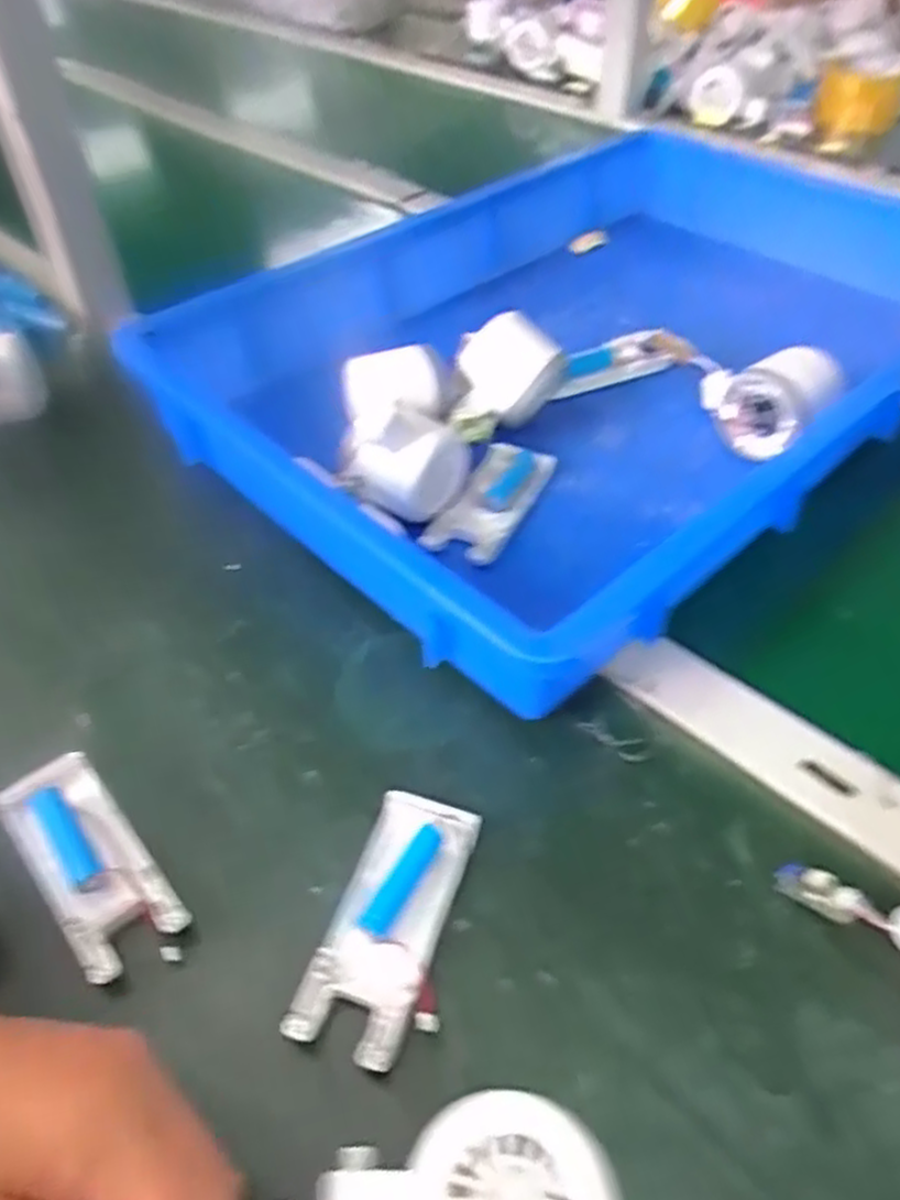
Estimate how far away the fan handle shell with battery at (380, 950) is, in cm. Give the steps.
Edges: (475, 813), (358, 1067)
Real size: about 11.2 cm
Size in the image = sqrt((475 - 358)^2 + (1067 - 813)^2) = 280 px
Focal length: about 830 px
Depth = focal length * real size / size in the image = 830 * 11.2 / 280 = 33.2 cm
